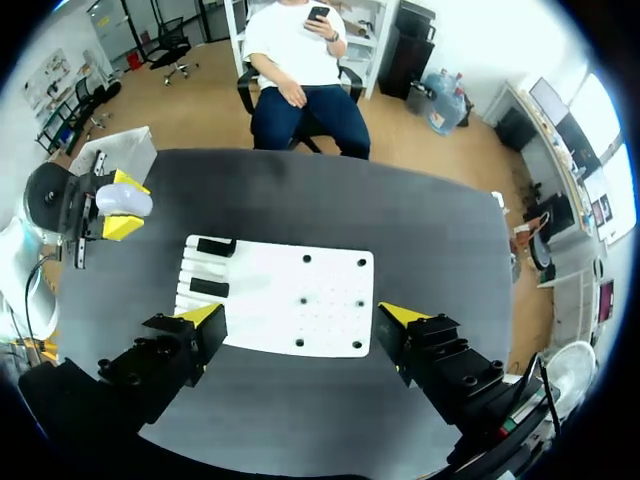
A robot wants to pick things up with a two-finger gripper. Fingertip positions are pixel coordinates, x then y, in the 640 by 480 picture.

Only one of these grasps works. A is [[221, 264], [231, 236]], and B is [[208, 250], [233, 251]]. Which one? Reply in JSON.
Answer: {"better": "A", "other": "too_narrow"}

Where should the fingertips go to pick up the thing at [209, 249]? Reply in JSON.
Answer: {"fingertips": [[218, 263], [223, 237]]}

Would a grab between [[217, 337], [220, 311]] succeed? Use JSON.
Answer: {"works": false, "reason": "misses"}

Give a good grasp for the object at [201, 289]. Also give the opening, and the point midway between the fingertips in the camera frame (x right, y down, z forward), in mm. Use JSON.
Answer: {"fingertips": [[211, 302], [215, 274]], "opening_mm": 41, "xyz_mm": [-138, 81, 280]}

